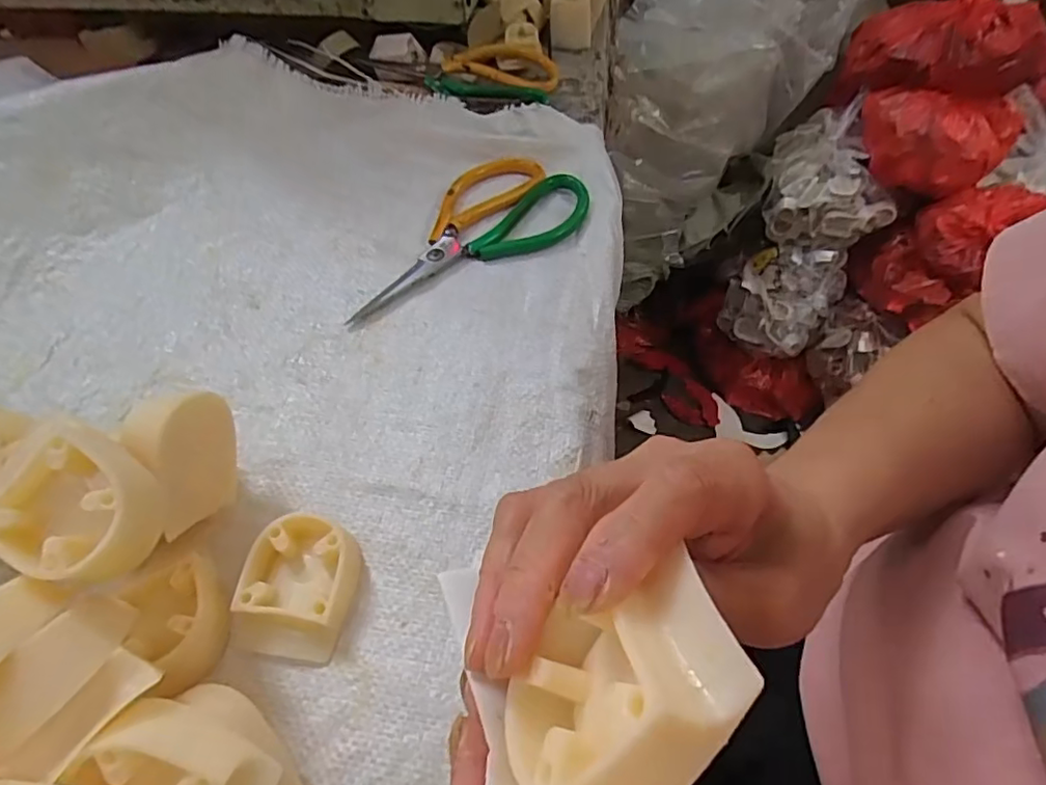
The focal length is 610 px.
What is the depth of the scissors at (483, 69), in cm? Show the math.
Opposite edges: (428, 75), (559, 86)
Real size parallel to the image plane ≈ 11.6 cm
Size in pixels = √((559 − 428)² + (86 − 75)²) = 131 px
Depth = focal length × real size ÷ size in pixels = 610 × 11.6 ÷ 131 = 54.0 cm
